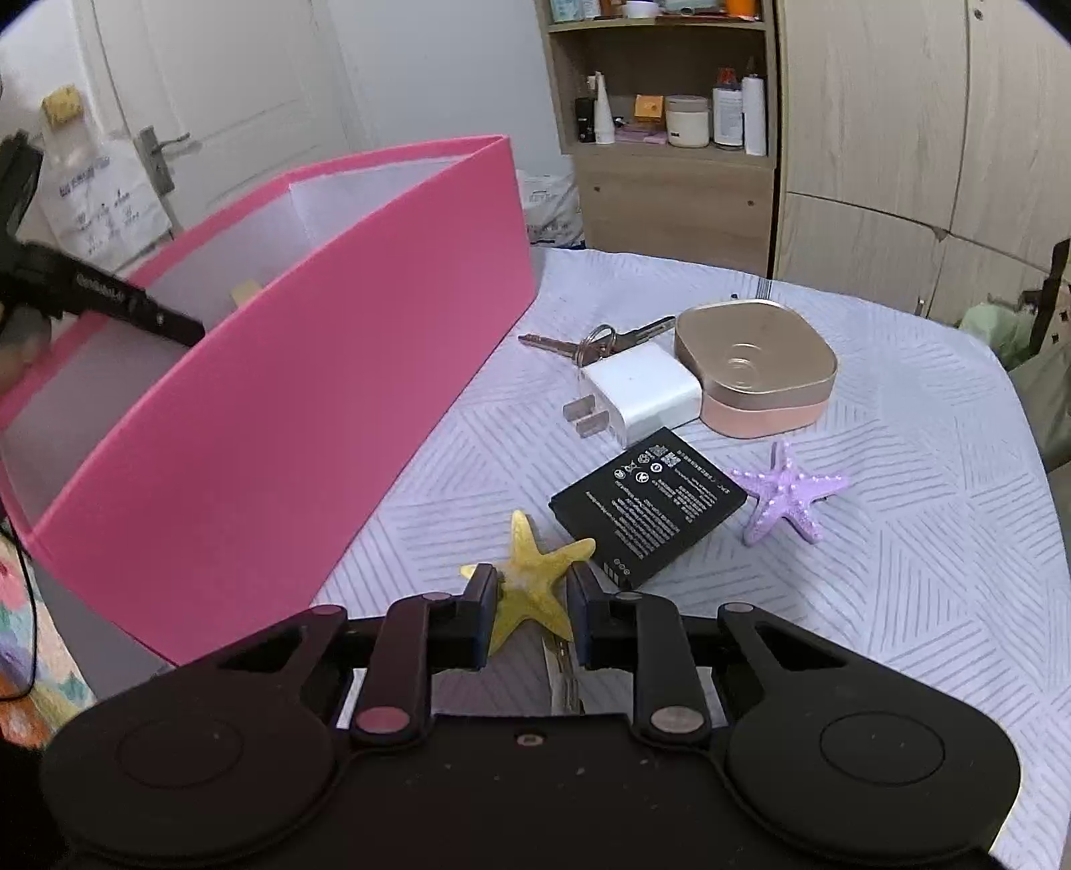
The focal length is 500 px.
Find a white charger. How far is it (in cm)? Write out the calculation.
Location: (637, 391)
Edge pixels: (570, 421), (690, 372)
Size in the image = √((690 − 570)² + (421 − 372)²) = 130 px
True size ≈ 5.7 cm
Distance = focal length × true size / size in the image = 500 × 5.7 / 130 = 21.9 cm
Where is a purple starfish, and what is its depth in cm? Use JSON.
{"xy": [786, 494], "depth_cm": 17.6}
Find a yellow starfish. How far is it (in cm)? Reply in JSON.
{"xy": [529, 572], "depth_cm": 14.0}
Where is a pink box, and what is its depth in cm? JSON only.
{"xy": [195, 490], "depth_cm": 12.5}
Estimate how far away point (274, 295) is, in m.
0.135
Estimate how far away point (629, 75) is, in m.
0.926
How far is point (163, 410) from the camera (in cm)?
11.0
